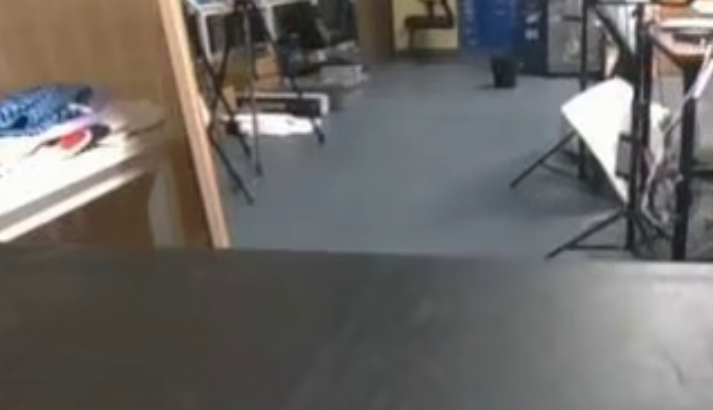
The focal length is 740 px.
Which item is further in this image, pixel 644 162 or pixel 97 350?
pixel 644 162

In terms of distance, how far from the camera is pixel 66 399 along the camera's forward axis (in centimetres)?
50.5

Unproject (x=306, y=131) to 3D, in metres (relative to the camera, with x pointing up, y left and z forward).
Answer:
(0.454, 0.292, 4.821)

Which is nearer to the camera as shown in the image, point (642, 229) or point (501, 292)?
point (501, 292)

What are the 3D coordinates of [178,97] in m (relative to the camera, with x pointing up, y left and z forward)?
(0.159, 0.261, 1.192)

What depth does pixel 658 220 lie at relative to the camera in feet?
8.16

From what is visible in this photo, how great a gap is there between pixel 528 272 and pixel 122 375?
32.2 centimetres

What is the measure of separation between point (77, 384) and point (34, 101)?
2.607ft

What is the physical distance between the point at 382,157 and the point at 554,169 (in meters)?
0.99

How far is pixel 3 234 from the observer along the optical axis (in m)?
1.02

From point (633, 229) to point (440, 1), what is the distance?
518.9cm

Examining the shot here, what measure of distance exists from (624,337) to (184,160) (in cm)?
97.3

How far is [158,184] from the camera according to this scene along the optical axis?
4.549 feet

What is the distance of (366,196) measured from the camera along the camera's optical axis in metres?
3.54

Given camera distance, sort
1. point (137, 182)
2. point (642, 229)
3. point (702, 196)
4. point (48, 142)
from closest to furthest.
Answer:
point (48, 142) → point (137, 182) → point (642, 229) → point (702, 196)

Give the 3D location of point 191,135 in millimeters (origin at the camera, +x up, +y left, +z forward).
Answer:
(103, 244, 1195)

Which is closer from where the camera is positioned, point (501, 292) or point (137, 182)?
point (501, 292)

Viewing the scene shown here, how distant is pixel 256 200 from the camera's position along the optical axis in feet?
11.84

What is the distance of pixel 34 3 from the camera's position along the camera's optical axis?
5.209 feet

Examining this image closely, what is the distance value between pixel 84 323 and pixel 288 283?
0.523 feet

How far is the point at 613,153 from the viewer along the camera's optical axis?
311.3 centimetres

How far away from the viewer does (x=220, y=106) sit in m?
4.66

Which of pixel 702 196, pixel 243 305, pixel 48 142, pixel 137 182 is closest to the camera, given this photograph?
pixel 243 305
